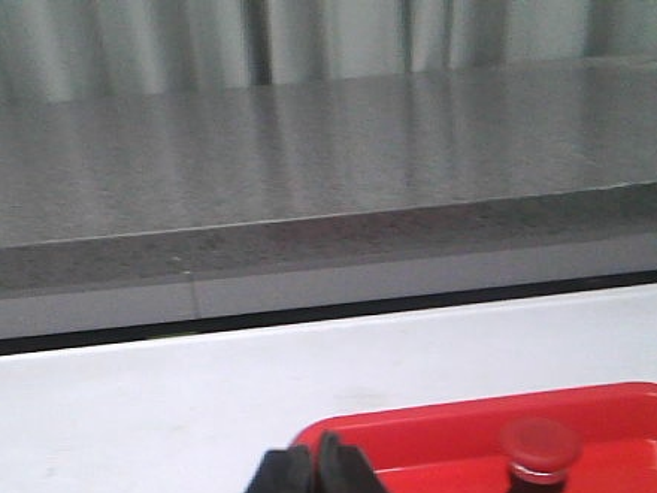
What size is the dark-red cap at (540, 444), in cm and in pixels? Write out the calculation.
Physical span ≈ 3.6 cm
Opposite edges: (500, 438), (579, 451)
Span in pixels = sqrt((579 - 500)^2 + (451 - 438)^2) = 80 px
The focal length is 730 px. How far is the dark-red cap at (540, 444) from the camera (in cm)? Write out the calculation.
Distance from the camera = focal length * physical span / span in pixels = 730 * 3.6 / 80 = 32.9 cm
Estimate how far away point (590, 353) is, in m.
0.572
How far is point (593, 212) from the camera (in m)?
0.624
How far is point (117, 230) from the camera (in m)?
0.604
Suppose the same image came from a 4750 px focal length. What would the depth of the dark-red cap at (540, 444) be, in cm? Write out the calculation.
Distance from the camera = focal length * physical span / span in pixels = 4750 * 3.6 / 80 = 213.8 cm
